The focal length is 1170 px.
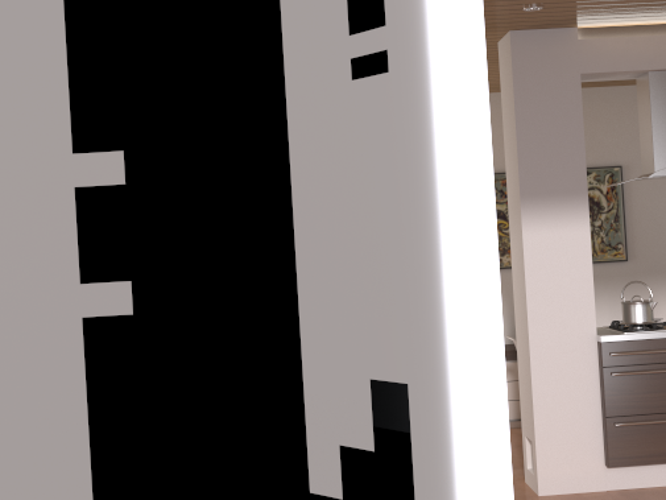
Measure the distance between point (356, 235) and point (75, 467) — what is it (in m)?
1.00

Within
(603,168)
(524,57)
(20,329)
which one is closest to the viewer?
(20,329)

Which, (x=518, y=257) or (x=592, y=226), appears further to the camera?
(x=592, y=226)

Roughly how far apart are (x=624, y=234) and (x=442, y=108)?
6795mm

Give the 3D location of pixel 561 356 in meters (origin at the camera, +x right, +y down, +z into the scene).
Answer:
(1.32, 0.62, 6.75)

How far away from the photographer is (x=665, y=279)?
974cm

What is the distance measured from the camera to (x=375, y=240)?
10.7 ft

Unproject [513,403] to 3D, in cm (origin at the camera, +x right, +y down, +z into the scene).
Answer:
(142, 120, 917)

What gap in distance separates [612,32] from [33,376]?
15.1 feet

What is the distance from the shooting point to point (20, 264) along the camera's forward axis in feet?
10.6

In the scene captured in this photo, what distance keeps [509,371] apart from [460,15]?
20.3ft

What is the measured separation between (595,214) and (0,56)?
7185 millimetres

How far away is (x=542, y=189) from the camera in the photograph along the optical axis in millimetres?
6745

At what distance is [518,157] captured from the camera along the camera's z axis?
6.74m

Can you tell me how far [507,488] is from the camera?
3.31 metres

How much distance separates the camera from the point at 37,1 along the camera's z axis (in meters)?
3.23

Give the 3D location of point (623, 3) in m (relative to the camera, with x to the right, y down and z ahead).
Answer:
(1.53, -1.30, 6.09)

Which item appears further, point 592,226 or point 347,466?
point 592,226

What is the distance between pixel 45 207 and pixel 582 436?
14.2ft

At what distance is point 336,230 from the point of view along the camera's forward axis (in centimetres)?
326

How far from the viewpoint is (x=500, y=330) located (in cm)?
330

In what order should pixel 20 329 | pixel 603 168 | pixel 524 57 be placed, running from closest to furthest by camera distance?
pixel 20 329, pixel 524 57, pixel 603 168

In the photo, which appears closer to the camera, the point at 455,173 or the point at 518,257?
the point at 455,173
